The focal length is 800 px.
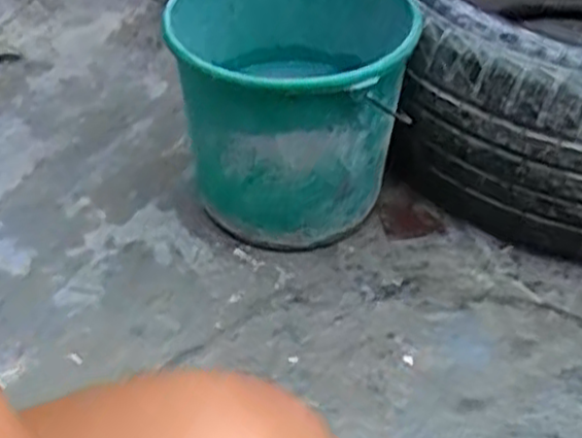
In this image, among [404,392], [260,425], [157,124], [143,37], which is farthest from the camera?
[143,37]

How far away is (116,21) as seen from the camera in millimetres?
1305

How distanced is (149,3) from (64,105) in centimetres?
26.3

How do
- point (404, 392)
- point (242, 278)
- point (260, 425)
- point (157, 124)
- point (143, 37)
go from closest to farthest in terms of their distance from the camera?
point (260, 425) < point (404, 392) < point (242, 278) < point (157, 124) < point (143, 37)

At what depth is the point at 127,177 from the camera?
1.032 meters

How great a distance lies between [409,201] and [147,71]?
1.494 feet

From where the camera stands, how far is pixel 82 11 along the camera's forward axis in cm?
134.0

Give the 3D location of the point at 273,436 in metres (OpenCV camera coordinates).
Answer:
(-0.006, 0.080, 0.295)

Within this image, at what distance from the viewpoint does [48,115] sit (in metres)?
1.118

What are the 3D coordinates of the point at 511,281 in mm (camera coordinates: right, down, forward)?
(251, 72, 923)

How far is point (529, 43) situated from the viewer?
0.809 meters

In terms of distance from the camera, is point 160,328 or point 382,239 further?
point 382,239

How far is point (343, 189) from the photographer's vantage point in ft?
2.943

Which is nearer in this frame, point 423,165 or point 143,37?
point 423,165

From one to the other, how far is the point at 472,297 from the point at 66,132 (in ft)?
1.914

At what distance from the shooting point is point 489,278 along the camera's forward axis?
92.6 cm

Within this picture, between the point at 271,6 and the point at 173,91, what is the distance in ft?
0.937

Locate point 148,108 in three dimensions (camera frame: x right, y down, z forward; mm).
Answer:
(-198, -153, 1104)

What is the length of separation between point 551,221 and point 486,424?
24.6 centimetres

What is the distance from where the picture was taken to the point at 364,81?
74.7 centimetres

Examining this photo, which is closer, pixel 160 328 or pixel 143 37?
pixel 160 328

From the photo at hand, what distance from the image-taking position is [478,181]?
2.973ft

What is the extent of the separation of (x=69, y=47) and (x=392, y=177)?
1.914ft
